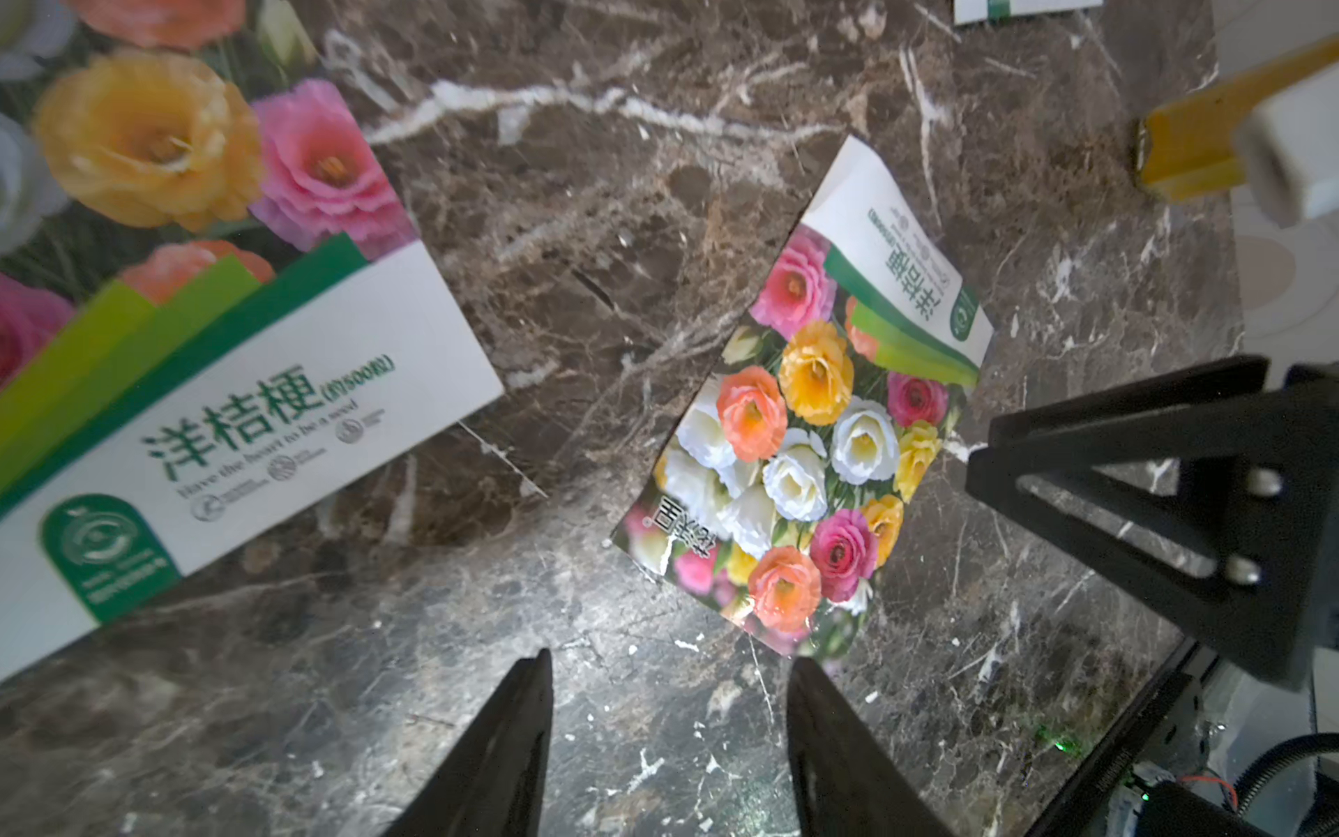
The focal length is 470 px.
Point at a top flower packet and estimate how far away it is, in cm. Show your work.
Position in the image: (764, 515)
Edges: (719, 611), (934, 247)
Apparent size = √((934 - 719)² + (611 - 247)²) = 423 px
Physical size ≈ 17.0 cm
Depth = focal length × physical size / apparent size = 470 × 17.0 / 423 = 18.9 cm
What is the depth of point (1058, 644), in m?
0.26
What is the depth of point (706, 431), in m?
0.16
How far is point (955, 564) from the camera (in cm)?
22.5
